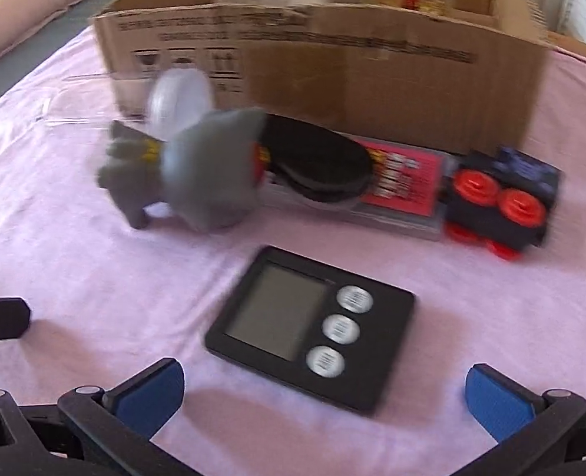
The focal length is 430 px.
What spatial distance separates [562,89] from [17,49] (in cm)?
84.5

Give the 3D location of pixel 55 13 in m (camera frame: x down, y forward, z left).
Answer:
(-0.470, 0.727, 0.500)

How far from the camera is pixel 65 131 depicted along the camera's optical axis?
278 millimetres

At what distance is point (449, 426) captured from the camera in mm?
135

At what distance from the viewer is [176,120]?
0.20 metres

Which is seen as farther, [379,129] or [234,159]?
[379,129]

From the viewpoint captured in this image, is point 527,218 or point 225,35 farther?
point 225,35

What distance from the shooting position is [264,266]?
0.18m

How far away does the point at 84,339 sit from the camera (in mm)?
168

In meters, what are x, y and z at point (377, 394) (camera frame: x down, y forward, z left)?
(0.053, 0.140, -0.028)

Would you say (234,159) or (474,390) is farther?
(234,159)

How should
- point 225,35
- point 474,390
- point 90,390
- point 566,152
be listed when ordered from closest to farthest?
point 90,390 < point 474,390 < point 225,35 < point 566,152

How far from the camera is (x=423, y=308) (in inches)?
6.65

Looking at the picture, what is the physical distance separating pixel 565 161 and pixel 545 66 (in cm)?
8.3

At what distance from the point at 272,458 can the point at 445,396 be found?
65 millimetres

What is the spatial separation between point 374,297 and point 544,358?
74mm

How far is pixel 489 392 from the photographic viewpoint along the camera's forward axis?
0.362ft

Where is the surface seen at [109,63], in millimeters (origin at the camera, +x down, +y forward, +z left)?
(-109, 241, 115)

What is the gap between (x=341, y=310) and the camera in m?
0.16

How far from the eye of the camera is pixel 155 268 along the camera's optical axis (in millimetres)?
191

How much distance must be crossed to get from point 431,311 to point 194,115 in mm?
146

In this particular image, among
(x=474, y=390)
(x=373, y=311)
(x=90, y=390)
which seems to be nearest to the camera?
(x=90, y=390)

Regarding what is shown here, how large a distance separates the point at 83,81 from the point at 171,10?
168mm
